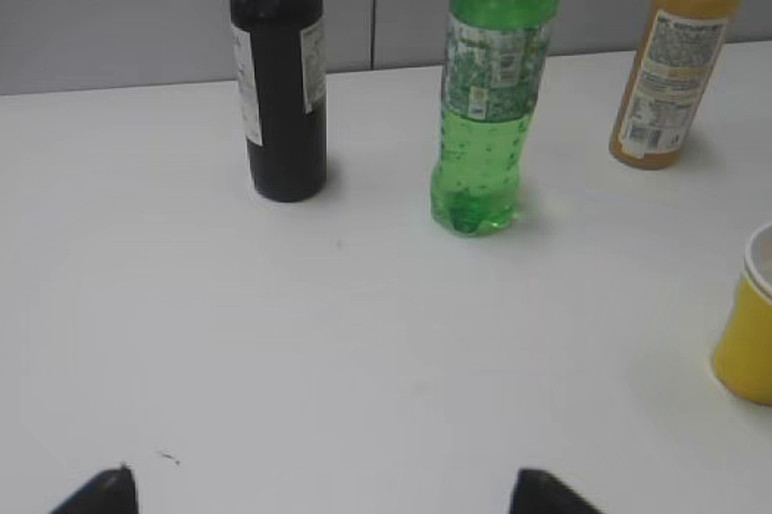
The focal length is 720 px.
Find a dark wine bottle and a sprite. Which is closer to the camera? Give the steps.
Dark wine bottle: pixel (280, 96), depth ≈ 46.5 cm
Sprite: pixel (483, 110), depth ≈ 42.1 cm
Compare the depths: 42.1 < 46.5
Answer: sprite
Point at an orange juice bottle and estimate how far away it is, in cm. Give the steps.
Pixel: (668, 87)
Opposite edges: (632, 64), (705, 91)
Span in pixels = √((705 - 632)² + (91 - 64)²) = 78 px
Real span ≈ 5.1 cm
Depth = focal length · real span / span in pixels = 720 · 5.1 / 78 = 47.1 cm
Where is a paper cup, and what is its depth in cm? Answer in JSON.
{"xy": [750, 316], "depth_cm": 35.8}
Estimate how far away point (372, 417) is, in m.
0.39
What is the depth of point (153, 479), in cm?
36.5
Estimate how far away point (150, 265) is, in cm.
47.7
